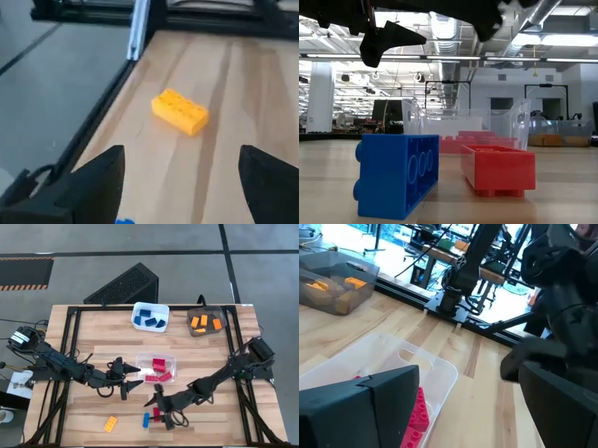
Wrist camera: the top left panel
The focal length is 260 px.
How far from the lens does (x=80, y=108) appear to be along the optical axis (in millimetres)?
1652

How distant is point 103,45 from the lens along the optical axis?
87.41 inches

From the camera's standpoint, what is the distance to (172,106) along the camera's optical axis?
0.312m

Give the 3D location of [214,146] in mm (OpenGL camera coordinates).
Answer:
(73, -38, -291)

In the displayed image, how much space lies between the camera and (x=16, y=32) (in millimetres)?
2535

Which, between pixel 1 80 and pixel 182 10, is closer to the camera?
pixel 182 10

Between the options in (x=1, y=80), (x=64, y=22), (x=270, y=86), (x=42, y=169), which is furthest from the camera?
(x=1, y=80)

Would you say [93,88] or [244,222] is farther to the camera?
[93,88]

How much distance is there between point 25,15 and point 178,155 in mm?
3056

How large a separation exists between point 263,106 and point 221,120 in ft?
0.200

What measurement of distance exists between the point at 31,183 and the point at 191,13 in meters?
0.417

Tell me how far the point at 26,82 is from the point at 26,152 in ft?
2.232

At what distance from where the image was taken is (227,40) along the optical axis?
45.6cm

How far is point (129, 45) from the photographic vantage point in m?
0.439

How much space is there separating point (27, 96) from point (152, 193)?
1.748m

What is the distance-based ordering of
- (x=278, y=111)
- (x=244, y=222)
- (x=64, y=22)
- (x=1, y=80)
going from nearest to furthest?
(x=244, y=222), (x=278, y=111), (x=64, y=22), (x=1, y=80)

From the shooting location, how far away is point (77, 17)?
1.802 feet

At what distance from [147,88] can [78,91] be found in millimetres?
1484

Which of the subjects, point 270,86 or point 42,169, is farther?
point 270,86

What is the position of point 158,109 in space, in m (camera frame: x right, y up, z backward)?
(0.011, 0.003, -0.323)

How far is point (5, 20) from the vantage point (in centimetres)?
276.2

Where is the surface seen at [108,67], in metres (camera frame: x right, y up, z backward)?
(-0.305, 0.325, -1.958)

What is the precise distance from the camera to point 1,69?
6.762ft
